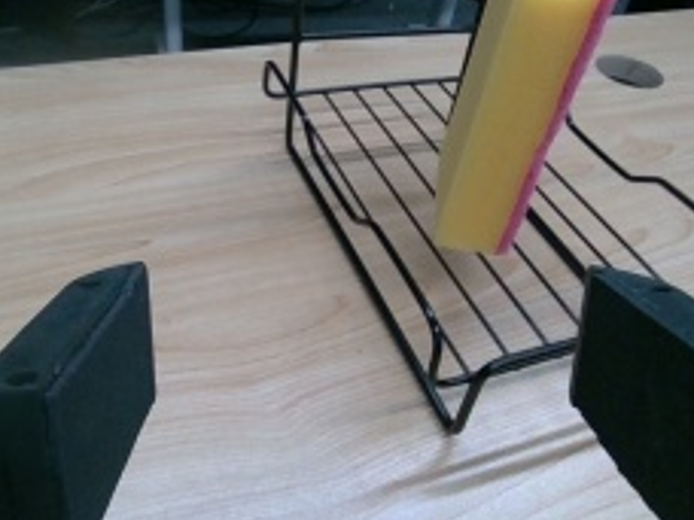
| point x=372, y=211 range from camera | 341 mm |
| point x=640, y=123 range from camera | 447 mm |
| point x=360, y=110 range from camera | 411 mm |
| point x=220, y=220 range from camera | 319 mm |
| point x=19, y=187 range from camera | 316 mm |
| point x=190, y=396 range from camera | 246 mm |
